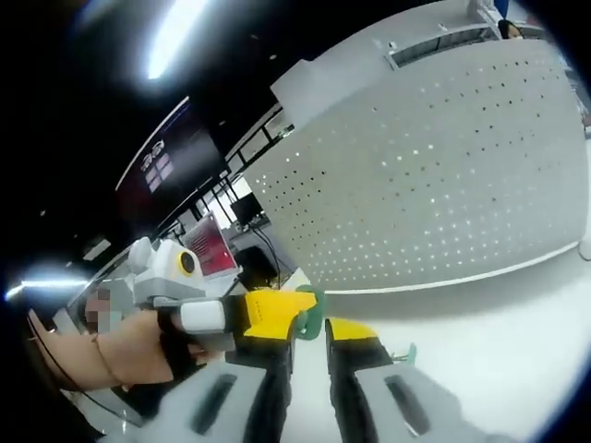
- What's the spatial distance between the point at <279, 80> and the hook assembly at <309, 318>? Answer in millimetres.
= 3256
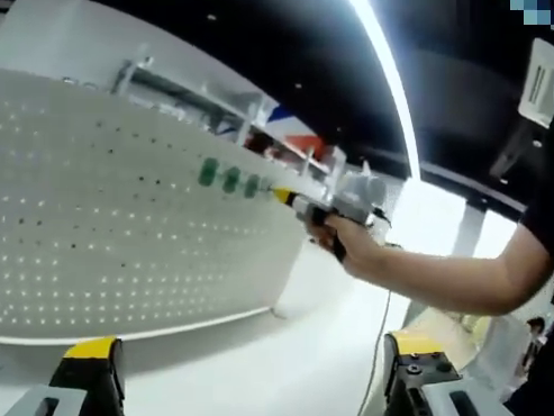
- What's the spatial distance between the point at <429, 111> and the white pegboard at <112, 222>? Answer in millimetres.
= 3609
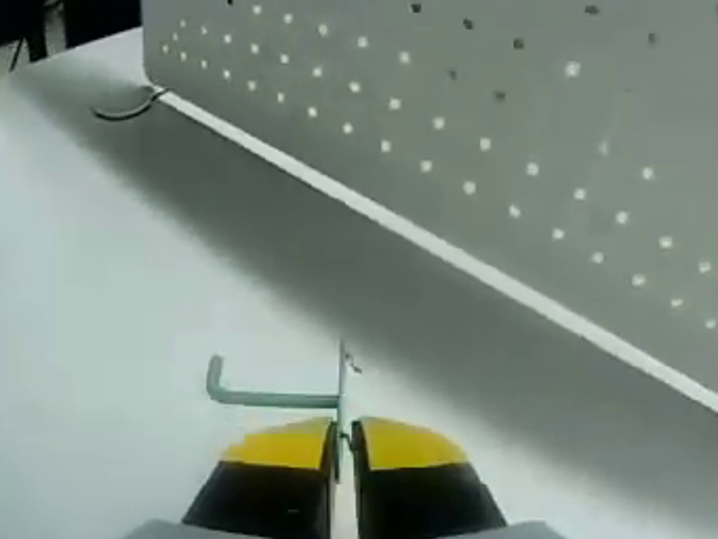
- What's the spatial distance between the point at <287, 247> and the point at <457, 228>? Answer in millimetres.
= 94
